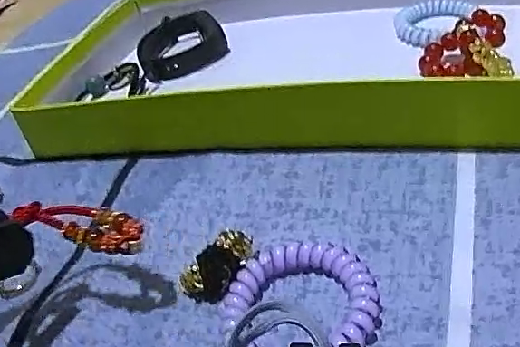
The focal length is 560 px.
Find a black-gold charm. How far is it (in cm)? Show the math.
Pixel: (216, 273)
Edges: (189, 297), (248, 236)
Span in the image = sqrt((248 - 189)^2 + (297 - 236)^2) = 85 px
True span: about 3.0 cm
Depth = focal length * true span / span in the image = 560 * 3.0 / 85 = 19.8 cm
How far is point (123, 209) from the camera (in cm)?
23.5
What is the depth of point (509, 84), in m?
0.194
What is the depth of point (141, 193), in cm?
24.0
